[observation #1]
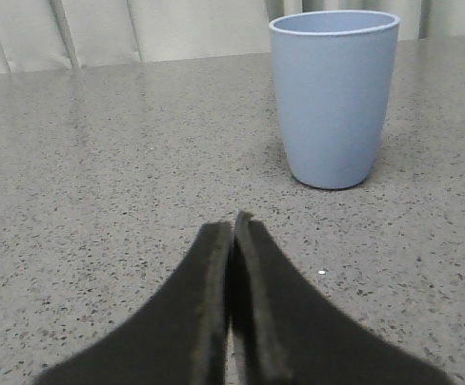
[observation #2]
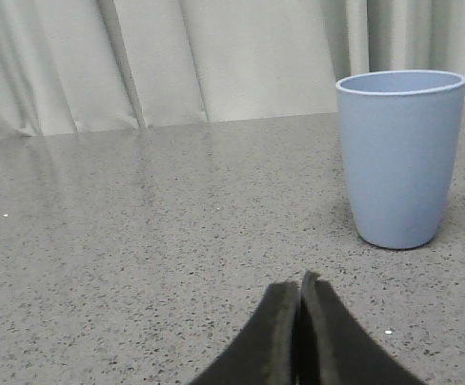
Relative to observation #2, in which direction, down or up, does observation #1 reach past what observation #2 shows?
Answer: down
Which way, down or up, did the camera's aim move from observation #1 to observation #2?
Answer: up
